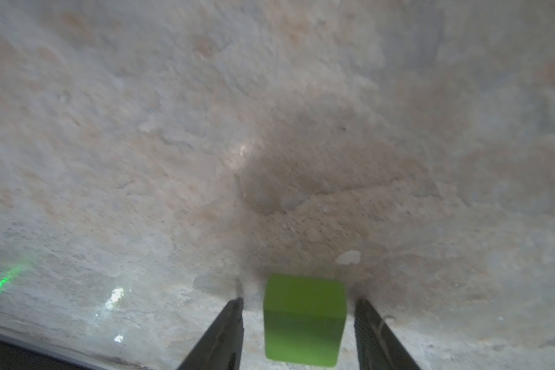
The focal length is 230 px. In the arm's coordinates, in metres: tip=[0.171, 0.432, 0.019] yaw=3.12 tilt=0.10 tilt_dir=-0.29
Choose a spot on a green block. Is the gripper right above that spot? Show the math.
Green block: at (305, 306)
Going straight down, the gripper lands at: (299, 307)
Gap right in the picture ≈ 0.003 m
Gap up in the picture ≈ 0.016 m
Picture right, in the arm's axes = (cos(yaw), sin(yaw)) = (cos(3.12), sin(3.12)) = (-1.000, 0.022)
Picture up, in the arm's axes = (-sin(yaw), cos(yaw)) = (-0.022, -1.000)
Move = gap right × picture right + gap up × picture up = 0.003 × (-1.000, 0.022) + 0.016 × (-0.022, -1.000) = (-0.003, -0.016) m
Goal = tip + move = (0.171, 0.432) + (-0.003, -0.016) = (0.168, 0.416) m
Length of the move = √((-0.003)² + (-0.016)²) = 0.016 m
Lined up (within 0.02 m)? 0.016 < 0.02, so yes
